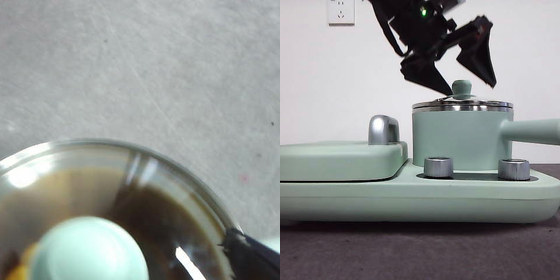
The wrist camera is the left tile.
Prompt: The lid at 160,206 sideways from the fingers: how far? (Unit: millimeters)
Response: Looks like 25 millimeters to the right.

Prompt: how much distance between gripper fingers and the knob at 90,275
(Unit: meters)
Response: About 0.020 meters straight-line.

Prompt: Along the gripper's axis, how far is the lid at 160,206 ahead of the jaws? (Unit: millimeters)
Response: 41 millimeters from the fingertips.

